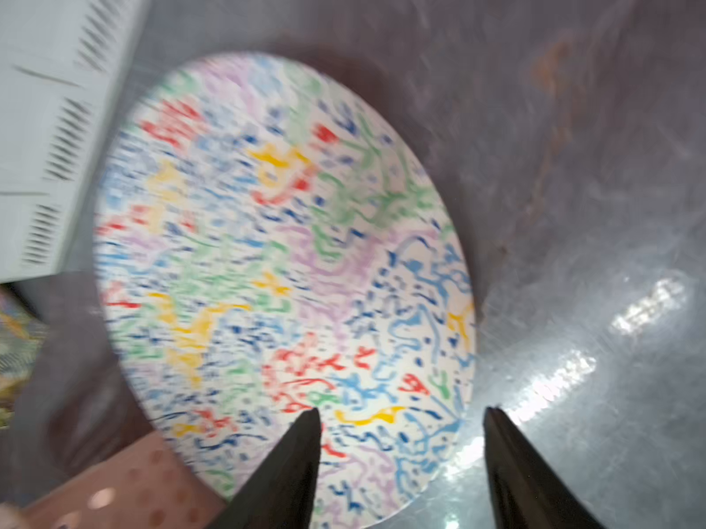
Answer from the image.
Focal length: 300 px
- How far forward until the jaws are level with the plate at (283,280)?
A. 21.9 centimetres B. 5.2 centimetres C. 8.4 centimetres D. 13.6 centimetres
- C
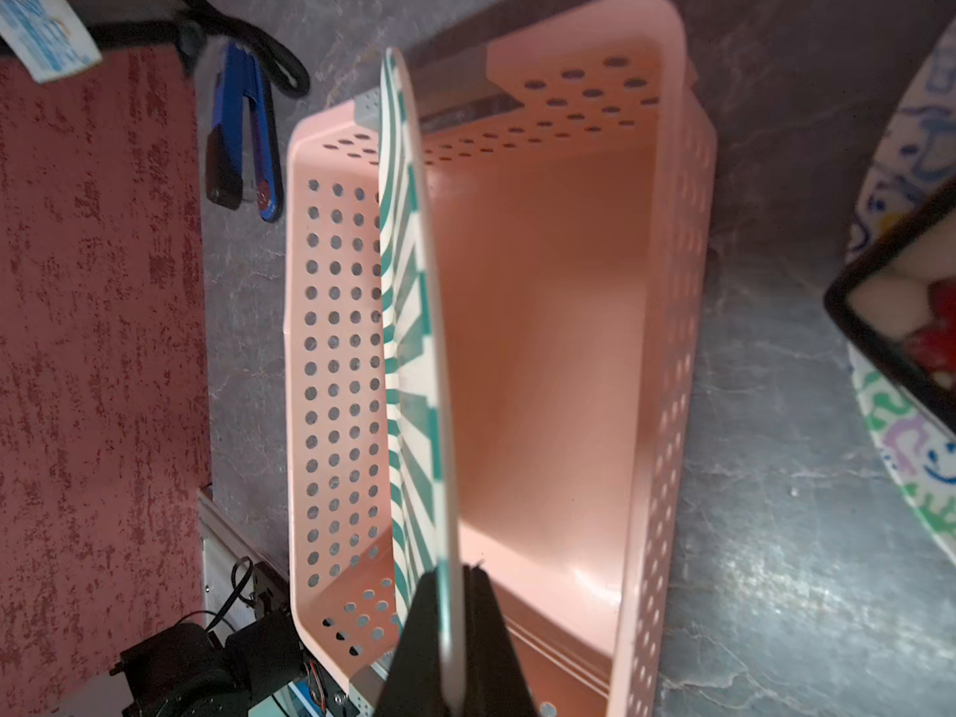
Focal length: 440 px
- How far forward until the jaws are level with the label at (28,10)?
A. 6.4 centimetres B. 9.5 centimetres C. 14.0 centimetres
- C
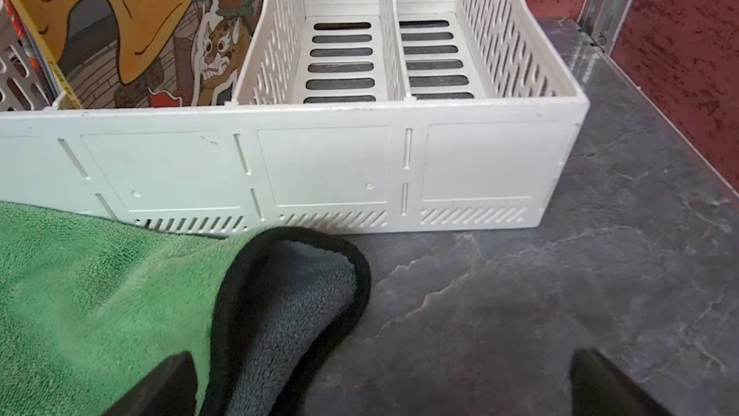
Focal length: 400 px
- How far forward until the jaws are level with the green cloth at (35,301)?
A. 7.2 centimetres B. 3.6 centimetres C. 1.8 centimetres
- A
